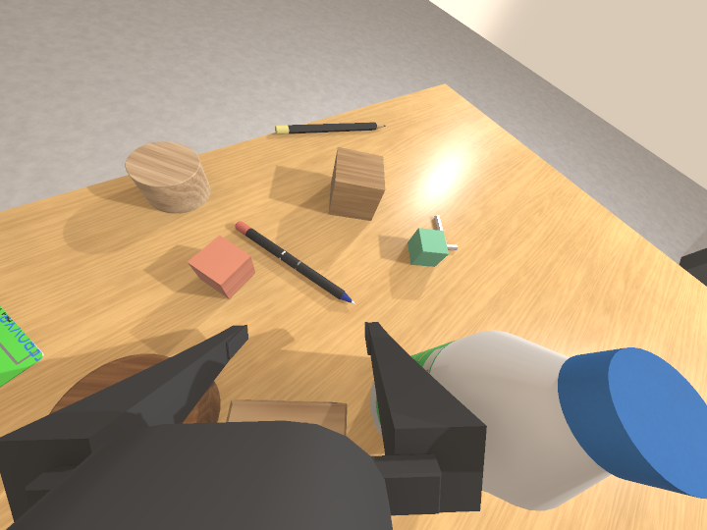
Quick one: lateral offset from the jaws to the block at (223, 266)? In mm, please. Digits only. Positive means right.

-60

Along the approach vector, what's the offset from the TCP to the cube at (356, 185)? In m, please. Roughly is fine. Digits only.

0.07

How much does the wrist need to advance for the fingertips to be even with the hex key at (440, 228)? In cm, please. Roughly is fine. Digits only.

12

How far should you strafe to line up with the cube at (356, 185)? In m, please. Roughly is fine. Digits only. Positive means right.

+0.03

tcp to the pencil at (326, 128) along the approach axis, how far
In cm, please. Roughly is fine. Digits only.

17

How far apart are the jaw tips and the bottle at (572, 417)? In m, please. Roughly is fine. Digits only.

0.13

